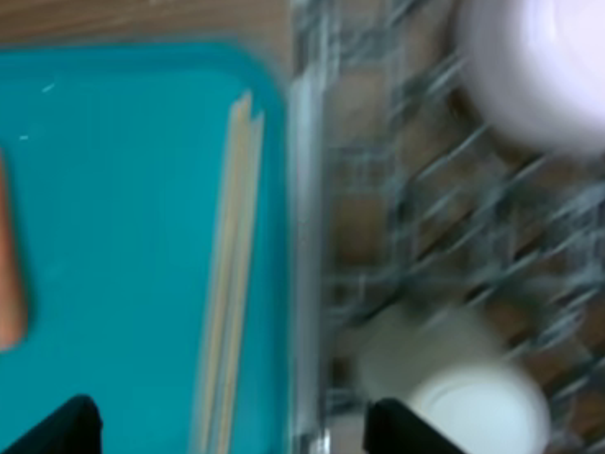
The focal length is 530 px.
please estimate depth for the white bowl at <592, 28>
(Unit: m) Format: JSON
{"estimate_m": 0.221}

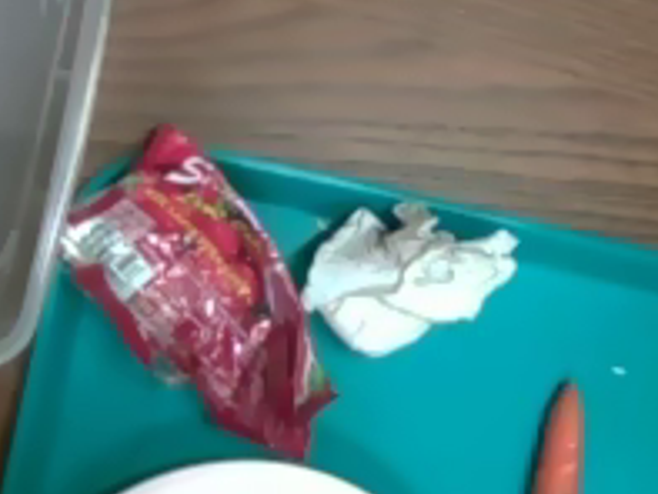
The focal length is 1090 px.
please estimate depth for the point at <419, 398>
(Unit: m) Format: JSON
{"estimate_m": 0.446}

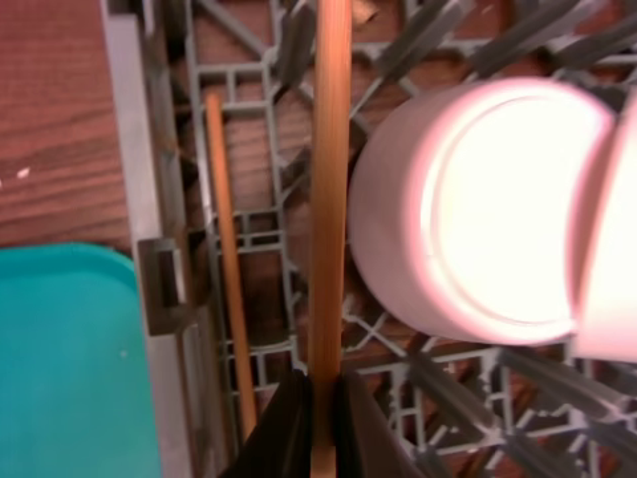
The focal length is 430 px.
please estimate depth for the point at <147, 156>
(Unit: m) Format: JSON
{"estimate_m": 0.128}

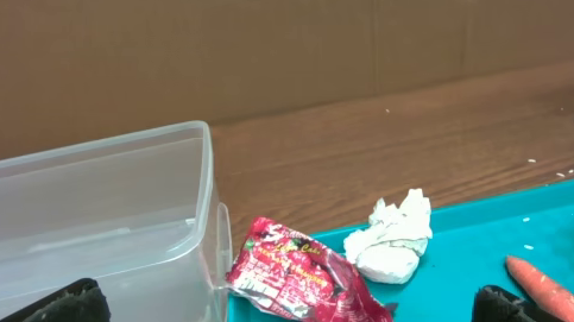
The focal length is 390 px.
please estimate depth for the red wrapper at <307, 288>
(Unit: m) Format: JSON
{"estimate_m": 0.280}

